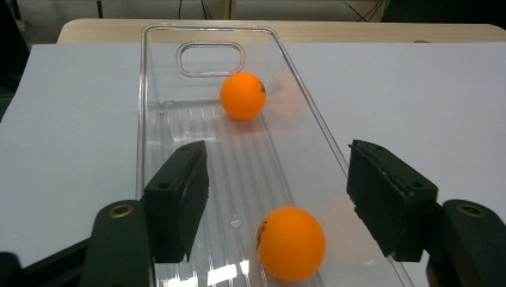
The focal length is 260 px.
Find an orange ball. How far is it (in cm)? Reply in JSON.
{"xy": [290, 237], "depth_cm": 13.7}
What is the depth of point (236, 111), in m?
0.23
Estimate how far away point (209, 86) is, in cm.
26.0
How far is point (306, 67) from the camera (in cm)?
31.1
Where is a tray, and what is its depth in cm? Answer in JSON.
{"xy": [278, 166], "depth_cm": 21.5}
